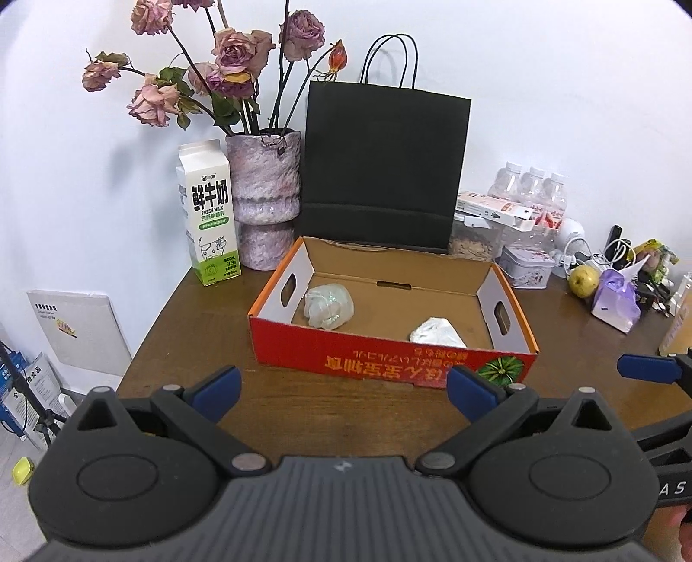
Q1. Check if point (x=511, y=423) is closer to camera than point (x=226, y=202).
A1. Yep

Q2. what is distance of point (x=543, y=167) to the camera
Round it.
A2. About 0.57 m

Q3. Is the distance from the camera to point (x=484, y=356) greater than the distance to point (x=524, y=405)?
A3. Yep

Q4. 0.7 m: is point (x=495, y=242) farther than that from the camera?
A4. Nope

Q5. Estimate how far from the lens point (x=344, y=42) is. Round it.
A5. About 0.45 m

